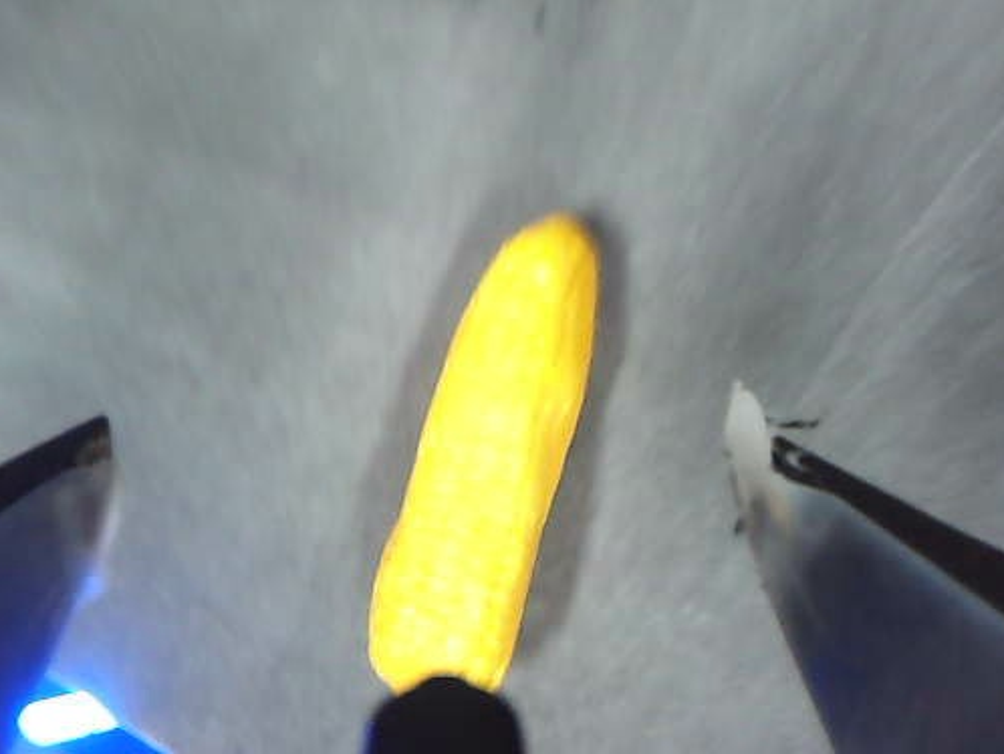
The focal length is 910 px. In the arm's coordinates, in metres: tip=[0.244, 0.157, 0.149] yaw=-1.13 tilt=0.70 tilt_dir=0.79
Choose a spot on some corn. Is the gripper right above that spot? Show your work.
Corn: pixel (496, 454)
Spot straight below the gripper: (544, 481)
Gap right in the image ~ -0.011 m
Gap up in the image ~ 0.006 m
Image right, in the arm's axes = (cos(yaw), sin(yaw)) = (cos(-1.13), sin(-1.13)) = (0.427, -0.904)
Image up, in the arm's axes = (-sin(yaw), cos(yaw)) = (0.904, 0.427)
Move = gap right * image right + gap up * image up = -0.011 * (0.427, -0.904) + 0.006 * (0.904, 0.427) = (0.001, 0.013) m
Target = tip + move = (0.244, 0.157) + (0.001, 0.013) = (0.245, 0.170) m
Distance to move = sqrt(0.001**2 + 0.013**2) = 0.013 m
Lined up (within 0.02 m)? 0.013 < 0.02, so yes
